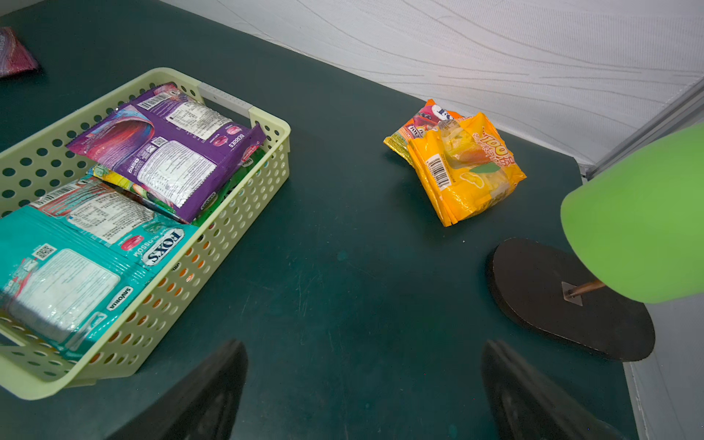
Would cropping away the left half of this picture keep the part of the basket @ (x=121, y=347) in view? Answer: No
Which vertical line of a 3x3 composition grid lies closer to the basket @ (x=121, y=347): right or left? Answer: Left
